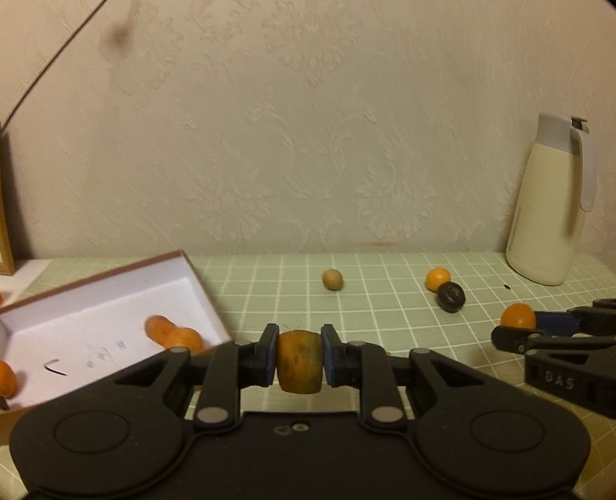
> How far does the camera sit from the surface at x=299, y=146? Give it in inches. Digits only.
16
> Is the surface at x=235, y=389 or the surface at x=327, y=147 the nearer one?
surface at x=235, y=389
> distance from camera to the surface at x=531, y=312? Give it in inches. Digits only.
7
